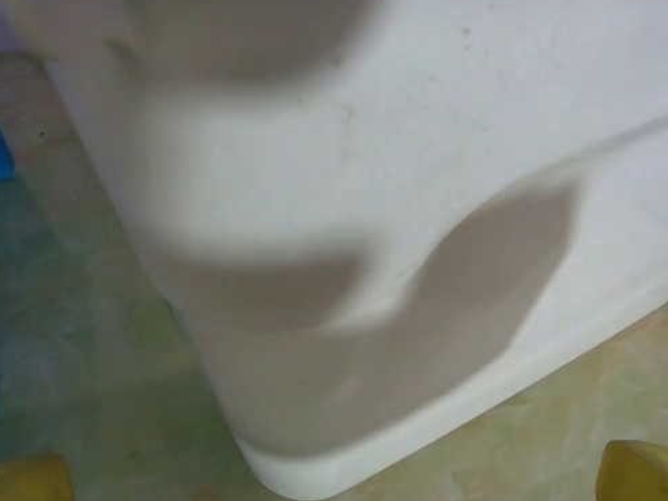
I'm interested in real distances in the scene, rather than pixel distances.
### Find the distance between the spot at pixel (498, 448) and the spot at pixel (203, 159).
0.147 m.

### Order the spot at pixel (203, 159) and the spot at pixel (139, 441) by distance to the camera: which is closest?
The spot at pixel (203, 159).

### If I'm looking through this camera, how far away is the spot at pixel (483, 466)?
0.163 m.

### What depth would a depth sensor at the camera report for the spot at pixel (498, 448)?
0.167 m.

